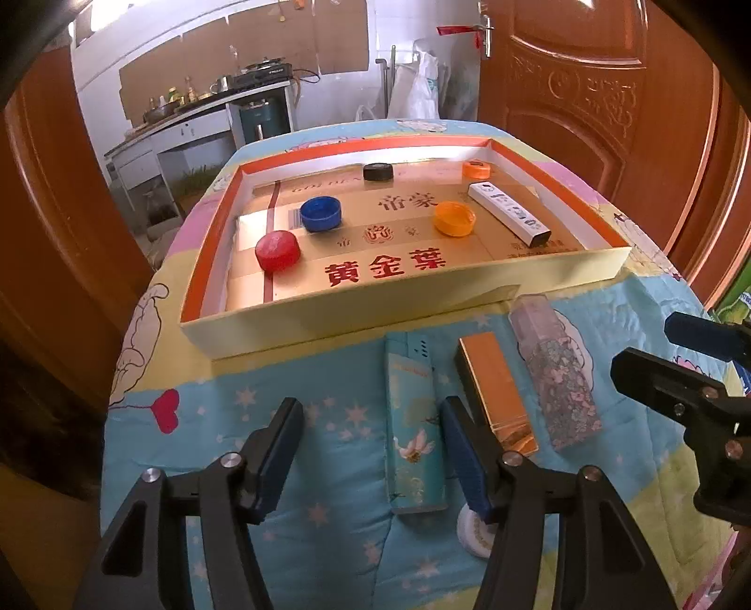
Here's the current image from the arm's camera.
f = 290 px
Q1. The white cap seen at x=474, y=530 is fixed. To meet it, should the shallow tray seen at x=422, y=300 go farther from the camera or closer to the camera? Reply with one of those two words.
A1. Closer.

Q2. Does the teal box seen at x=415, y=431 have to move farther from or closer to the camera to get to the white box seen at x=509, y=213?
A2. Farther.

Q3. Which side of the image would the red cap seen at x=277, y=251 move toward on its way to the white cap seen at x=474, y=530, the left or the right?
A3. Right.

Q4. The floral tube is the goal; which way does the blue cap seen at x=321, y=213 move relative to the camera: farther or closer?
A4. Closer.

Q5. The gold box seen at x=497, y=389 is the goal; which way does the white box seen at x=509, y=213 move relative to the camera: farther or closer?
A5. Closer.

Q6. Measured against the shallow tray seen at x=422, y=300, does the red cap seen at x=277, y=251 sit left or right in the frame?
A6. Left.

